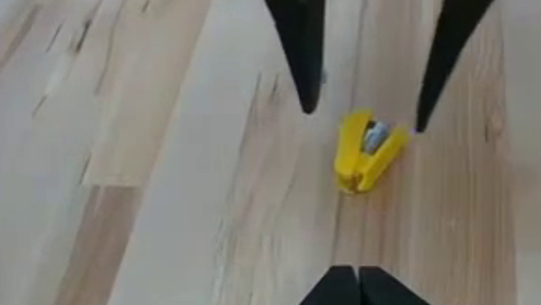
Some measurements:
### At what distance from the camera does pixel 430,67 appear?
Around 24.1 cm.

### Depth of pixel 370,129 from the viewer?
Around 28.4 cm.

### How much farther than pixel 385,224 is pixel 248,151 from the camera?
Around 4.2 cm.

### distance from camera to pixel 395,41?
Around 33.6 cm.

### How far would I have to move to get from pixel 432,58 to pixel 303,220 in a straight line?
Around 9.3 cm.

